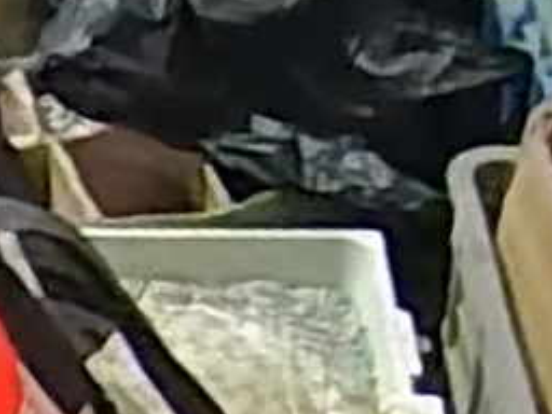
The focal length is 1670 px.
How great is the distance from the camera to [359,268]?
4.426 ft

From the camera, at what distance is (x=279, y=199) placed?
4.559 ft

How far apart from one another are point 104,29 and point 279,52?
0.160 meters

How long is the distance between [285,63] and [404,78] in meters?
0.099

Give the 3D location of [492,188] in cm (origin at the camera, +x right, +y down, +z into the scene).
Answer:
(15.6, -1.3, 123.2)

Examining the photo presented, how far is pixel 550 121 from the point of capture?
114.8 cm

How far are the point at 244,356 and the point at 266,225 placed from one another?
43.4 centimetres

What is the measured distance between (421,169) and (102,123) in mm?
276

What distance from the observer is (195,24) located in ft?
4.550

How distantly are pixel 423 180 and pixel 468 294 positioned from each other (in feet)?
0.638

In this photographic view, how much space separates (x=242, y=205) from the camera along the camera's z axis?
1.395 m

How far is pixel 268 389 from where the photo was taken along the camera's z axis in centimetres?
104.4

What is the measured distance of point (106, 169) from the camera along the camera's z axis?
147.0 cm

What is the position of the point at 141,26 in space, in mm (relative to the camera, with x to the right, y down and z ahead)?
(-113, -151, 1404)

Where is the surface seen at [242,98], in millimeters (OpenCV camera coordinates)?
(-28, -91, 1398)

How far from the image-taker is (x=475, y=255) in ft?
3.929

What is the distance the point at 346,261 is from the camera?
135.1 cm
